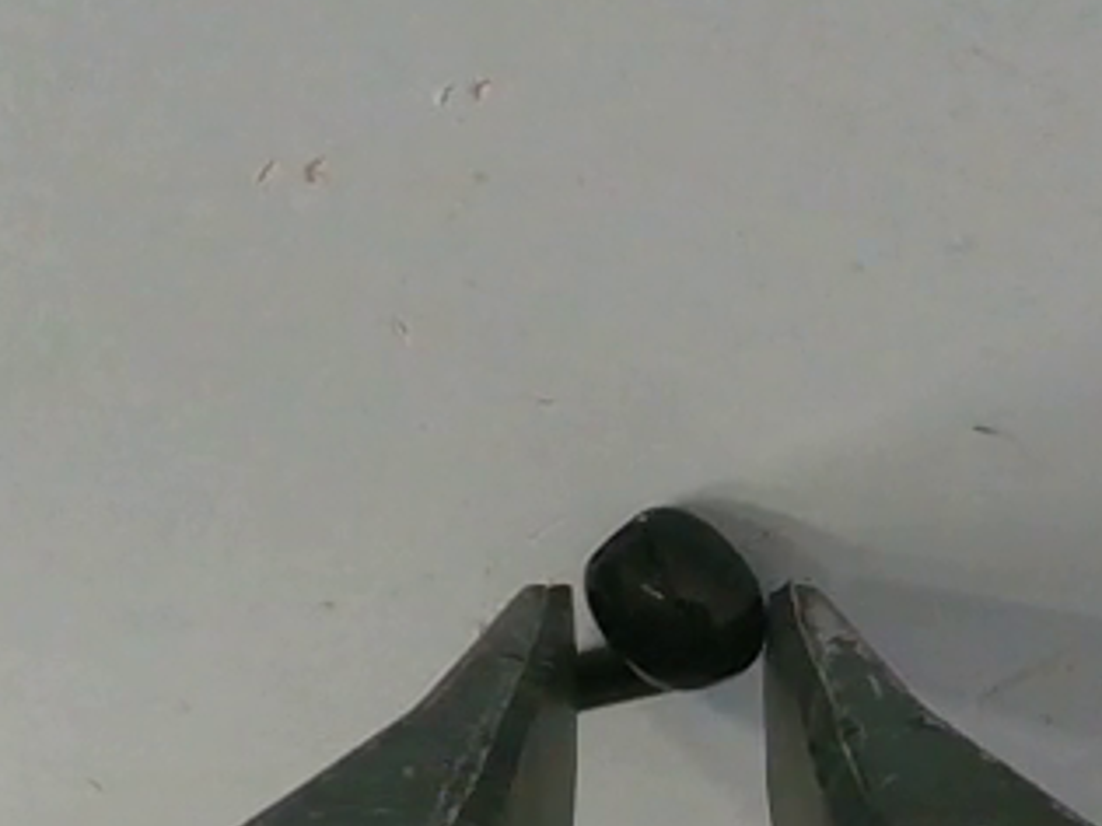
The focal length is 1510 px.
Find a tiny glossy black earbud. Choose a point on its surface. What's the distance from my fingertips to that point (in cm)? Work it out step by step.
Where the fingertips would meet: at (668, 614), depth ~ 14.9 cm
Tiny glossy black earbud: at (676, 593), depth ~ 14.6 cm
Forward = object depth - fingertip depth = 14.6 - 14.9 = -0.3 cm
Right of the fingertips ~ 0.1 cm
Down from the fingertips ~ -0.2 cm
Straight-line distance = sqrt(forward**2 + right**2 + down**2) = sqrt((-0.3)**2 + 0.1**2 + (-0.2)**2) = 0.4 cm
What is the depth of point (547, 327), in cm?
14.5
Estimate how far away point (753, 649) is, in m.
0.15
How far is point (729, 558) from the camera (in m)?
0.15
